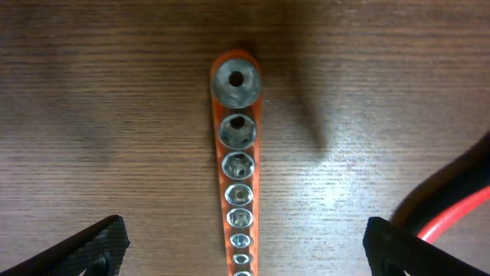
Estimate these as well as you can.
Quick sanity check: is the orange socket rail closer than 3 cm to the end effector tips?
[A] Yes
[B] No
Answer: B
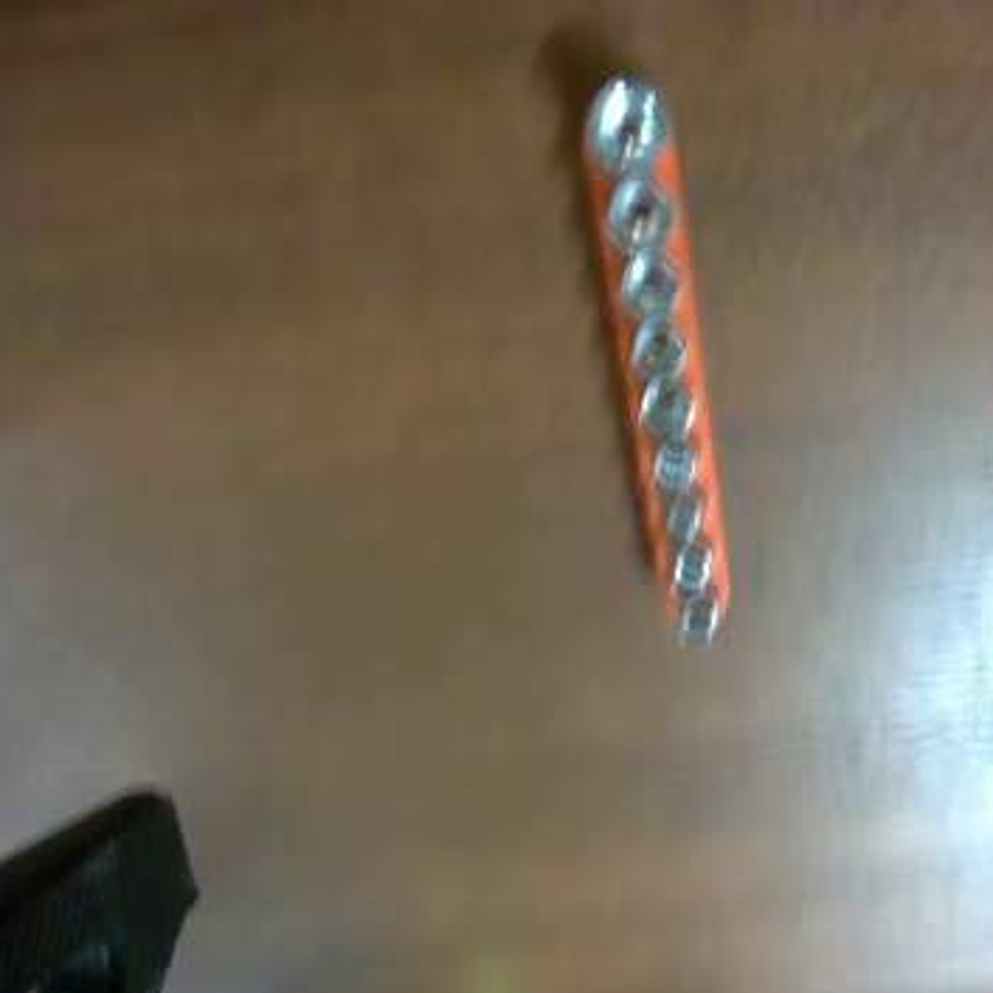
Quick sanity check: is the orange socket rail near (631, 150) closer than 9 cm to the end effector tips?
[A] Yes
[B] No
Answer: B
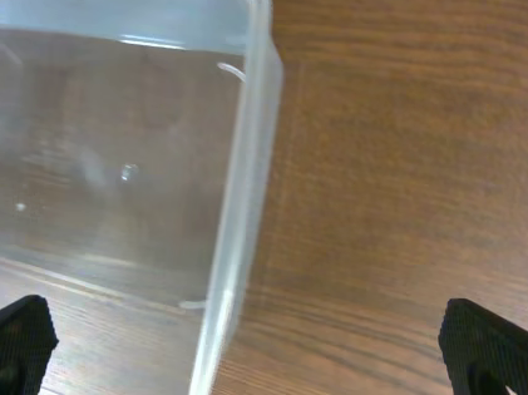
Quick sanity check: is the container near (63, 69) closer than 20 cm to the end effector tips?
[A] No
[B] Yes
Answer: A
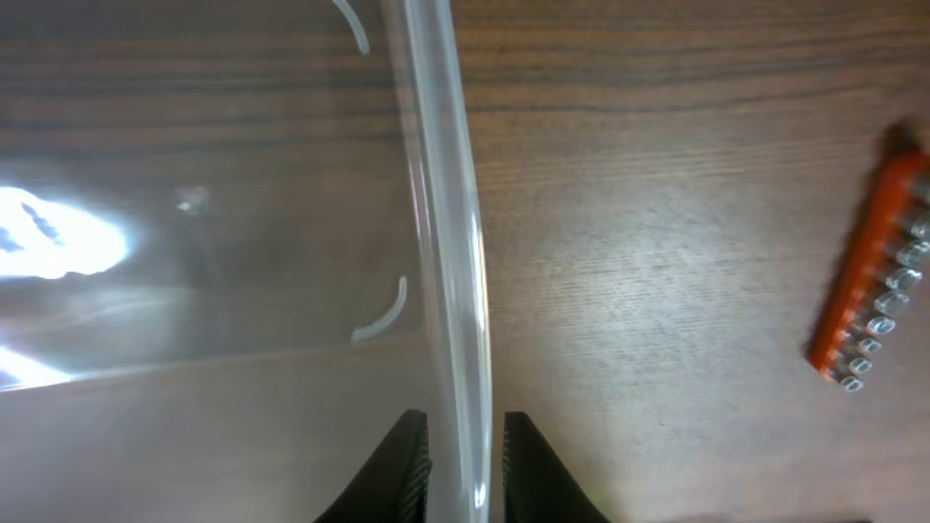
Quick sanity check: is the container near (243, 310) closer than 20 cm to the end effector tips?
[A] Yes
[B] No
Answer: A
